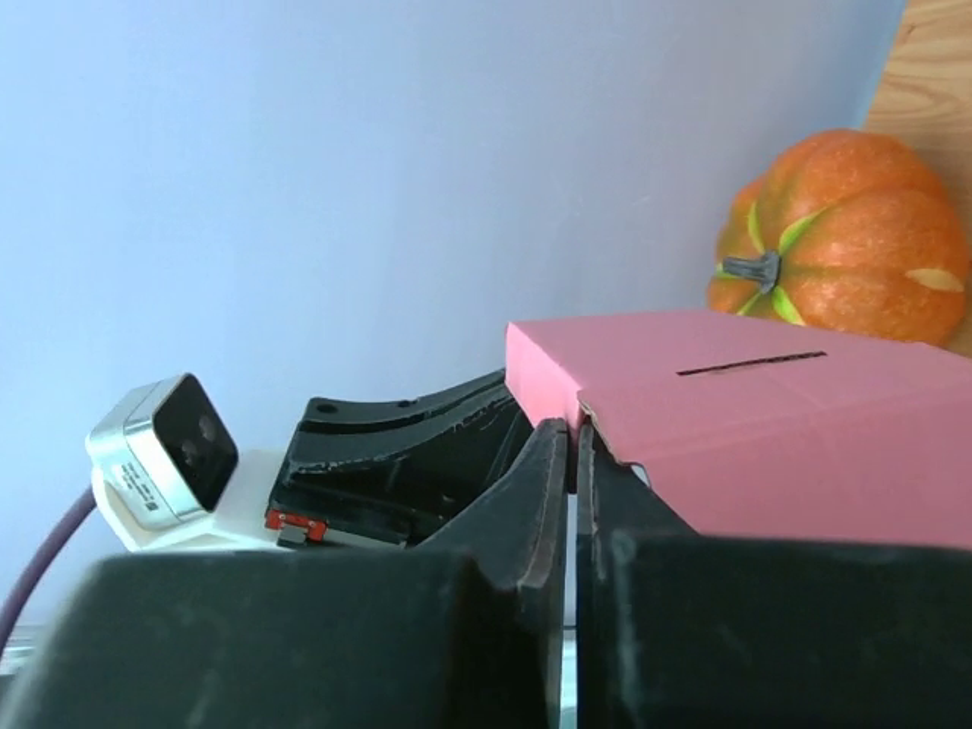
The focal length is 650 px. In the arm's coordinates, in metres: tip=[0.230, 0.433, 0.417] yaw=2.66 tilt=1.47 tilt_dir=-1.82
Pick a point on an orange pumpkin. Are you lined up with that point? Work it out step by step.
Orange pumpkin: pixel (843, 251)
Where the gripper would land if lowered straight down: right of the image
Gap right in the image ≈ -0.135 m
Gap up in the image ≈ 0.210 m
Image right, in the arm's axes = (cos(yaw), sin(yaw)) = (cos(2.66), sin(2.66)) = (-0.886, 0.463)
Image up, in the arm's axes = (-sin(yaw), cos(yaw)) = (-0.463, -0.886)
Move = gap right × image right + gap up × image up = -0.135 × (-0.886, 0.463) + 0.210 × (-0.463, -0.886) = (0.022, -0.249) m
Target = tip + move = (0.230, 0.433) + (0.022, -0.249) = (0.252, 0.184) m
Length of the move = √(0.022² + (-0.249)²) = 0.250 m
Lined up (within 0.02 m)? 0.250 ≥ 0.02, so no
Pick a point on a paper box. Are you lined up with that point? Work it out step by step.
Paper box: pixel (807, 433)
Where the gripper would land if lowered straight down: right of the image
Gap right in the image ≈ 0.034 m (as if seen from straight overhead; perspective puts the point's pixel left of the landing spot)
Gap up in the image ≈ -0.004 m
Image right, in the arm's axes = (cos(yaw), sin(yaw)) = (cos(2.66), sin(2.66)) = (-0.886, 0.463)
Image up, in the arm's axes = (-sin(yaw), cos(yaw)) = (-0.463, -0.886)
Move = gap right × image right + gap up × image up = 0.034 × (-0.886, 0.463) + (-0.004) × (-0.463, -0.886) = (-0.028, 0.019) m
Target = tip + move = (0.230, 0.433) + (-0.028, 0.019) = (0.202, 0.452) m
Length of the move = √((-0.028)² + 0.019²) = 0.034 m
Lined up (within 0.02 m)? 0.034 ≥ 0.02, so no
